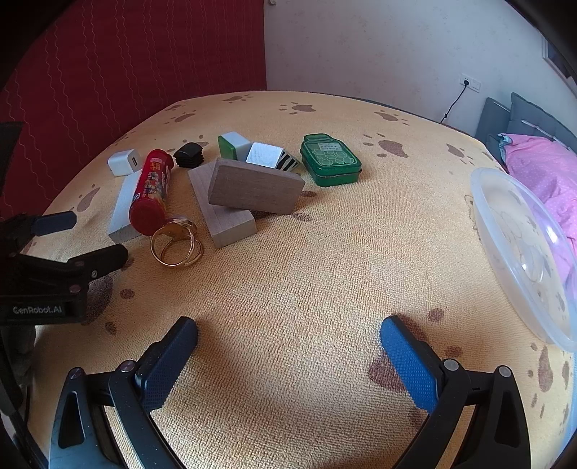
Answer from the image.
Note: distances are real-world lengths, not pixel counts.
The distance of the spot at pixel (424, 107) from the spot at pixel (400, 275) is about 159.8cm.
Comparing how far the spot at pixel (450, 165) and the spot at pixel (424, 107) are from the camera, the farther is the spot at pixel (424, 107).
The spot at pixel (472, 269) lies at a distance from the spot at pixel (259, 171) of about 17.3cm.
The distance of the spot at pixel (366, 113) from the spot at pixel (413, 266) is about 30.2cm.
